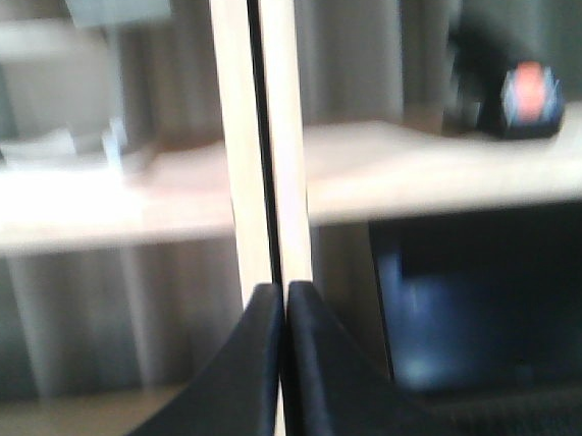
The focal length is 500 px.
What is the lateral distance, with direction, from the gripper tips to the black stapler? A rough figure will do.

Right: 16 cm

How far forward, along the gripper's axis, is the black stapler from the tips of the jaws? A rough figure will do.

Approximately 24 cm

